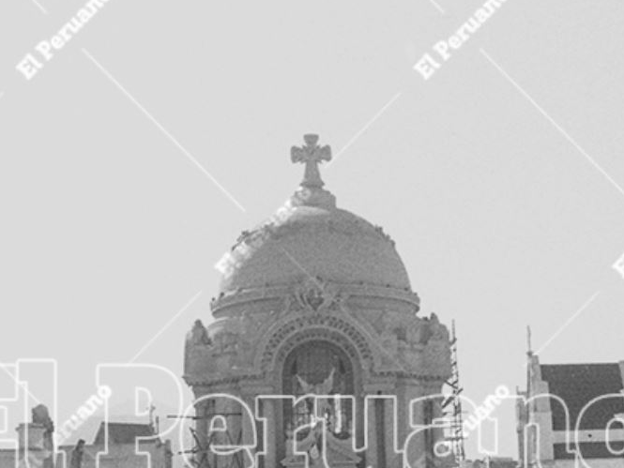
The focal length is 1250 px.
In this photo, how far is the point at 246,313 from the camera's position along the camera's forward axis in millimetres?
67882

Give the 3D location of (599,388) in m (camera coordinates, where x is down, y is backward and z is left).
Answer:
(7.71, -61.97, -14.26)

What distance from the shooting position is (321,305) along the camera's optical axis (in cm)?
6497

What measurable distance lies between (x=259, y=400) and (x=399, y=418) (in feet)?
23.9

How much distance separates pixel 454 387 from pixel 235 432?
518 inches

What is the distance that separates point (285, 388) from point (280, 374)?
795 mm

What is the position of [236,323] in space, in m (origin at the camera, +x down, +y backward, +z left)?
(4.83, -67.34, 4.06)

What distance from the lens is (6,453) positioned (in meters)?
32.5

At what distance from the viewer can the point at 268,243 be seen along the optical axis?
231 feet

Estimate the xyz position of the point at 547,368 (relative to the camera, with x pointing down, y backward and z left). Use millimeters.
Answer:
(6788, -62938, -11876)

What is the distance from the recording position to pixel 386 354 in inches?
2543

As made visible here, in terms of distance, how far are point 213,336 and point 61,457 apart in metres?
20.1

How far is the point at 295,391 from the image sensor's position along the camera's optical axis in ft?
212

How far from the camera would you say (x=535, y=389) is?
2030 inches

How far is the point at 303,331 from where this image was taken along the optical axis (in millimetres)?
64990

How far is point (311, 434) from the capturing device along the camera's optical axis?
197 ft
